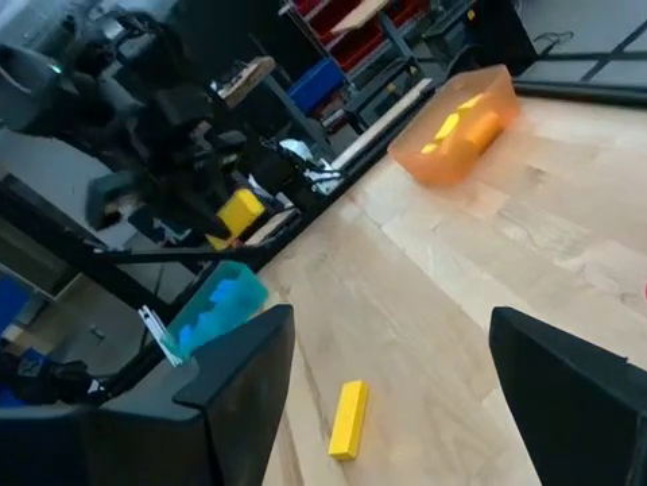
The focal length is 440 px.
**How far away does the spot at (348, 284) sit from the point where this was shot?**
2.1 ft.

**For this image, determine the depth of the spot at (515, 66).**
8.4 ft.

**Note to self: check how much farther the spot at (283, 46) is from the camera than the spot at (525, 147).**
12.2 ft.

